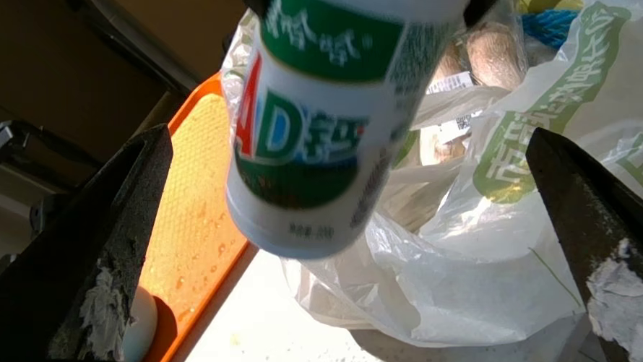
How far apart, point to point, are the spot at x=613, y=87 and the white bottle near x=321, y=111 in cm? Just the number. 24
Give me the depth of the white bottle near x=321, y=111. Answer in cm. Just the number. 11
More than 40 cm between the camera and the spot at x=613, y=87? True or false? False
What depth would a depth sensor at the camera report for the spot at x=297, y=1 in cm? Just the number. 10
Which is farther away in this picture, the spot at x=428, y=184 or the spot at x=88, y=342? spot at x=428, y=184
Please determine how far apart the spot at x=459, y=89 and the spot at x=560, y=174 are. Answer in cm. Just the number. 31
